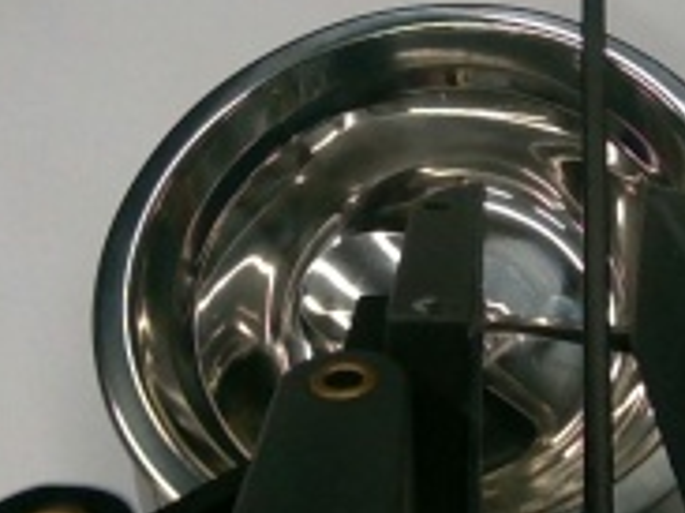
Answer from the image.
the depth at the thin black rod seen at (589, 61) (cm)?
18.6cm
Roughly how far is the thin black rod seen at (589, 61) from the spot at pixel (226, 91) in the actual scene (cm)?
8.8cm
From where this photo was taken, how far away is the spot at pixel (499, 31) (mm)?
197mm
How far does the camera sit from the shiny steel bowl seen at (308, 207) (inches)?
8.4in
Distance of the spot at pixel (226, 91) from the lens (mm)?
201mm
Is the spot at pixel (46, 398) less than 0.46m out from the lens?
Yes
